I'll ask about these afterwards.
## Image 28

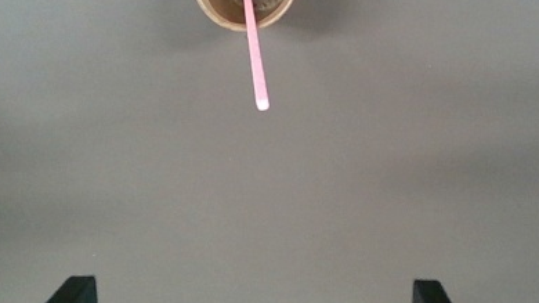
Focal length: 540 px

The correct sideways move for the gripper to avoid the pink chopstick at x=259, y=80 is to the right.
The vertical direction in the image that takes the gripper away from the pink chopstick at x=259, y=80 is down.
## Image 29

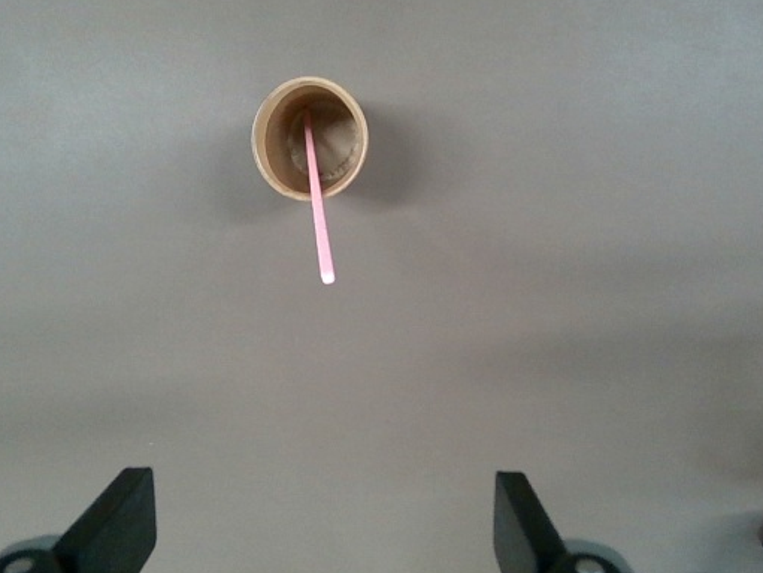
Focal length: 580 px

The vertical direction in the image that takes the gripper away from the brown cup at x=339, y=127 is down.
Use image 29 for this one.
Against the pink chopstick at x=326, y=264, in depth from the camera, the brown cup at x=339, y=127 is farther.
